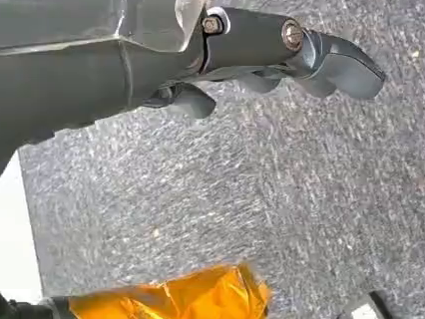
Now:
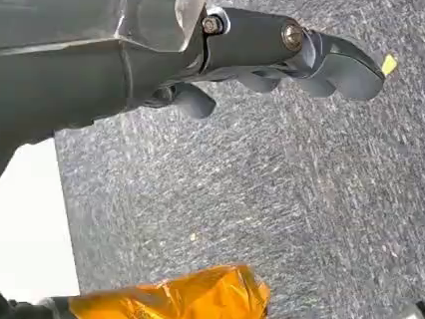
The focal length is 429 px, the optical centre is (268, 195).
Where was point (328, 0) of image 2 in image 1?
[288, 0]
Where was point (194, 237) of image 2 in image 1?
[157, 233]
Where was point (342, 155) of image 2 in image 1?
[301, 151]
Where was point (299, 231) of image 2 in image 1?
[260, 226]
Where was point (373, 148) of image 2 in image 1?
[330, 144]
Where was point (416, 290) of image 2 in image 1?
[370, 281]
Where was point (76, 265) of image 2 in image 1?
[38, 263]
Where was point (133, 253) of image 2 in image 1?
[96, 250]
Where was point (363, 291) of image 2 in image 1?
[321, 283]
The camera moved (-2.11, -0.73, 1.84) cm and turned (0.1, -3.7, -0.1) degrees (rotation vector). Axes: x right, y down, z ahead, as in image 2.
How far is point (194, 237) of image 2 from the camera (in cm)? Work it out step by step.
Same point in image 1: (157, 233)
Lens distortion: small
Corrected for the turn = (157, 233) rotated by (-0.1, 3.7, 0.1) degrees = (186, 233)
Parallax in x = 186 − 194 = -8 px, too small to triangulate
Depth ≈ 97.8 cm
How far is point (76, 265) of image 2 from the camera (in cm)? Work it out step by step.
Same point in image 1: (38, 263)
Lens distortion: small
Corrected for the turn = (38, 263) rotated by (-0.1, 3.7, 0.1) degrees = (72, 261)
Parallax in x = 72 − 76 = -4 px, too small to triangulate
Depth ≈ 130.6 cm
